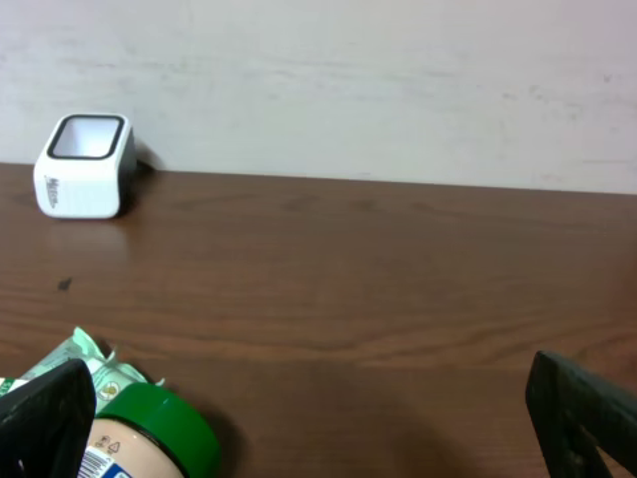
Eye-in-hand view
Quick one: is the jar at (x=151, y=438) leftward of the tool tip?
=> Yes
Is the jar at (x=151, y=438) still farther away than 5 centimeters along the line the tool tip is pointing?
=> Yes
